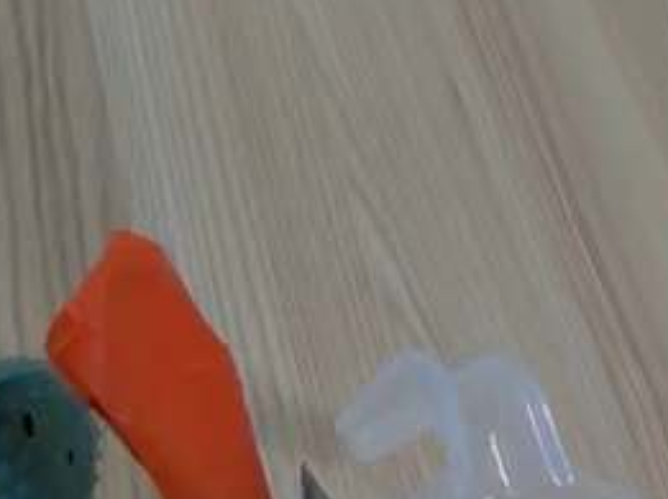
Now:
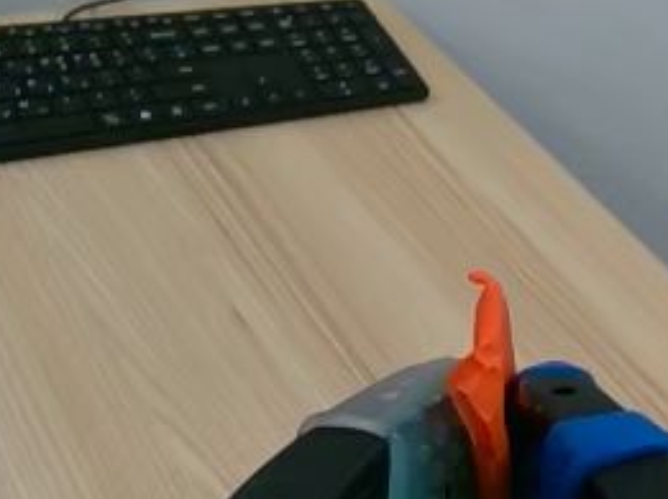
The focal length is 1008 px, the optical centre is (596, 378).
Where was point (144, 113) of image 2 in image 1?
out of view
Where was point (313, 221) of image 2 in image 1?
[552, 23]
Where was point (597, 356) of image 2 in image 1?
out of view
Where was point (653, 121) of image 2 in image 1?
out of view
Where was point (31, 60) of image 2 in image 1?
out of view
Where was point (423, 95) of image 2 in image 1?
out of view
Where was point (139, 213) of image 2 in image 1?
out of view
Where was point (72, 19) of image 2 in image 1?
out of view
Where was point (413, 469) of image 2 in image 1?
on the gripper
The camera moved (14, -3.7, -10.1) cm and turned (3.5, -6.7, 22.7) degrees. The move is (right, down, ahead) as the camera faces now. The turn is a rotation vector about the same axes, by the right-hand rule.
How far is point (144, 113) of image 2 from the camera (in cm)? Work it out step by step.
Match in image 1: out of view, so can't triangulate
Estimated depth ≈ 59.0 cm
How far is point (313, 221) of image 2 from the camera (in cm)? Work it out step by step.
Match in image 1: (552, 23)
Lens distortion: small
Without the rotation = (552, 23) rotated by (-3.5, 6.7, -22.7) degrees = (548, 112)
Disparity in x = 548 - 313 = 235 px
Pixels from centre = 548 - 596 = -48 px
Depth = (focal length × move right - pixels from centre × move ahead) / disparity = (1008 × 14 - (-48) × (-10.1)) / 235 = (14112 - 484.8) / 235 = 13627.2 / 235 = 58.0 cm
